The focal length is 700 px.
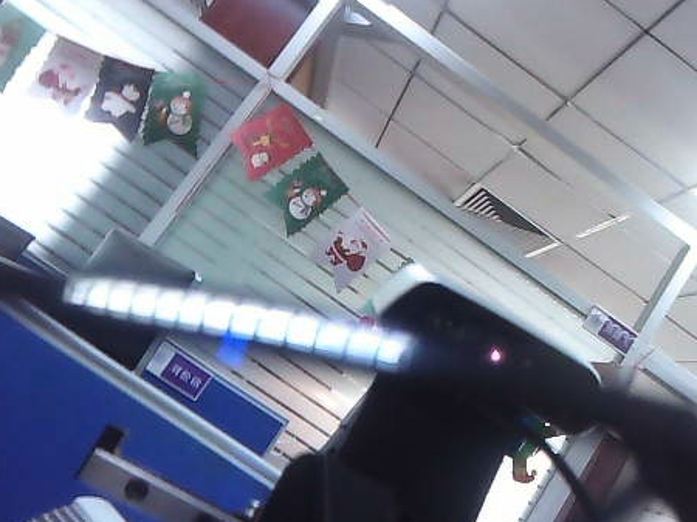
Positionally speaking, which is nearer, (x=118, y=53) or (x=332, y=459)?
(x=332, y=459)

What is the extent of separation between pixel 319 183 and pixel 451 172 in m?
2.264

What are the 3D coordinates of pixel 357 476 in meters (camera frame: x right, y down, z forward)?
(0.002, 0.060, 0.194)

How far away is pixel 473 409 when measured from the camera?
22.1 cm

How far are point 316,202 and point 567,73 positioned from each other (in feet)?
5.490

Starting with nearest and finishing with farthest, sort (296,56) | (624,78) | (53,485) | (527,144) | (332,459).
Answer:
(332,459)
(53,485)
(296,56)
(624,78)
(527,144)

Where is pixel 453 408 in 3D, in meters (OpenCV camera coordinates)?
(0.033, 0.047, 0.221)

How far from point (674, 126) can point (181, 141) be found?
2390 mm

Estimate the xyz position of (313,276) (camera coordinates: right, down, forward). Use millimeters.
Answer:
(-133, 60, 2693)

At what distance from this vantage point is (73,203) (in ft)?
8.771

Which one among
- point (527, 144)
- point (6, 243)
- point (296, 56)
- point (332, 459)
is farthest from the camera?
point (527, 144)

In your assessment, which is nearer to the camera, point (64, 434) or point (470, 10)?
point (64, 434)

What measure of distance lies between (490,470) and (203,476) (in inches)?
25.83

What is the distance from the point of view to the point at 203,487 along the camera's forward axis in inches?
31.94

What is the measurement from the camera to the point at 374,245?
9.035ft

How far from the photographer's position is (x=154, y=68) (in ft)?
9.404

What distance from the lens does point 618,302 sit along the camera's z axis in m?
4.894

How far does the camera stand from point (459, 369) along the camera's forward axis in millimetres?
215

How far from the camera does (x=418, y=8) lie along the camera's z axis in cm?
385.3

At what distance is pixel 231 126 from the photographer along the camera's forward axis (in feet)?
9.274

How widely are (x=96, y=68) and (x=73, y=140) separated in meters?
0.309

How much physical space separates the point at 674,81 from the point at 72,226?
2.709 m

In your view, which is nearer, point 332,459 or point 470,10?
point 332,459
